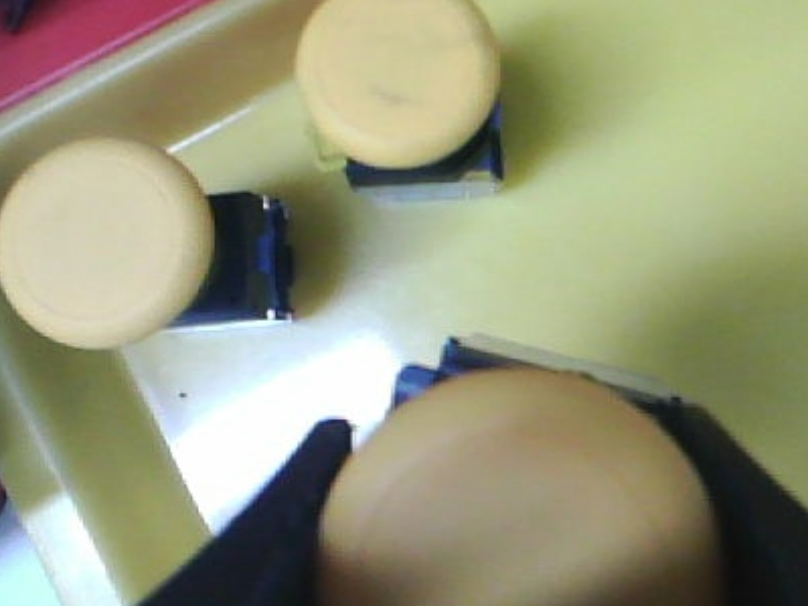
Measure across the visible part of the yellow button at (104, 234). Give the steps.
Actual size ≈ 3.7 cm
Opposite edges: (104, 138), (104, 347)
Size in the image = 347 - 138 = 209 px
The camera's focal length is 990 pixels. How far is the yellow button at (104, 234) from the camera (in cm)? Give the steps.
Depth = focal length * actual size / size in the image = 990 * 3.7 / 209 = 17.5 cm
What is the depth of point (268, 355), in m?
0.252
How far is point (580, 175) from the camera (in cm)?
25.7
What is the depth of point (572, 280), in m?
0.253
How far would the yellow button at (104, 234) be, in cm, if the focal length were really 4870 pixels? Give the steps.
Depth = focal length * actual size / size in the image = 4870 * 3.7 / 209 = 86.2 cm
